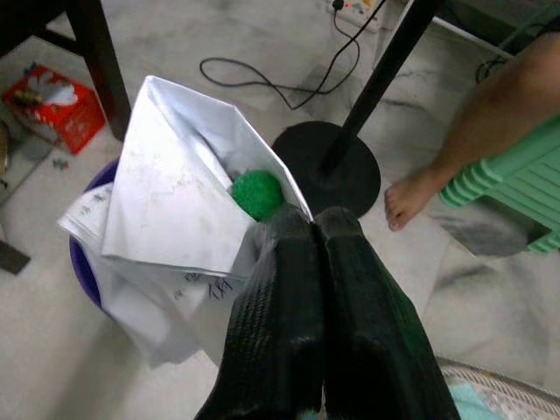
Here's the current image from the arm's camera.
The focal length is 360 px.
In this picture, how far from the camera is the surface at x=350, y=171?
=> approx. 89.6 centimeters
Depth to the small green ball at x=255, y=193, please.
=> approx. 11.4 centimeters
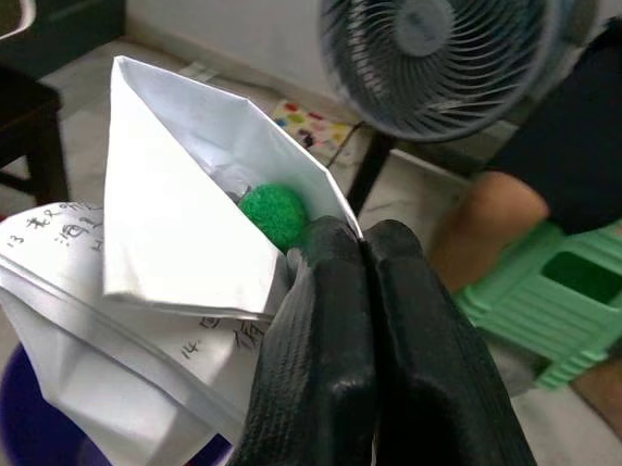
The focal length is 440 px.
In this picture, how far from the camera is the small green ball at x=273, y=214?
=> approx. 10.7 centimeters
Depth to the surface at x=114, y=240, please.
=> approx. 7.5 centimeters
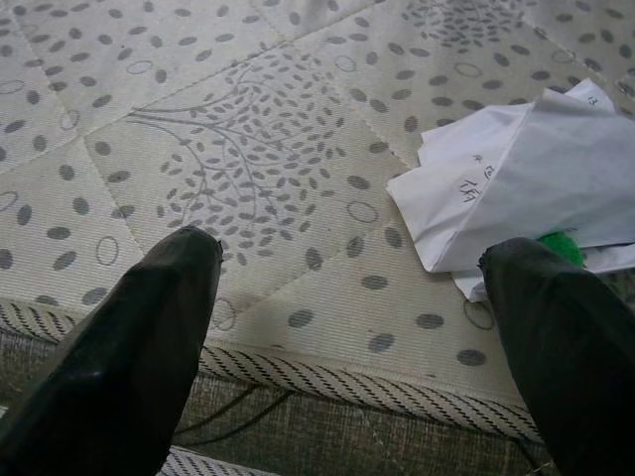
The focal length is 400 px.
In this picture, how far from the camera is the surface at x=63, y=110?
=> approx. 17.7 centimeters
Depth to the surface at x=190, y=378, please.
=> approx. 8.0 centimeters
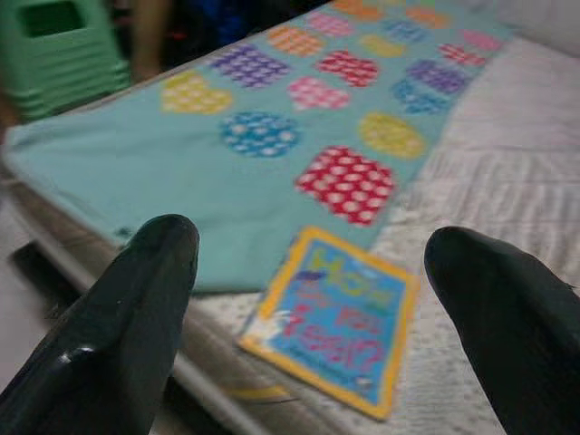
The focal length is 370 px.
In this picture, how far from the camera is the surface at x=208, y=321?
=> approx. 41.3 centimeters
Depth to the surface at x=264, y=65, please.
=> approx. 79.0 centimeters
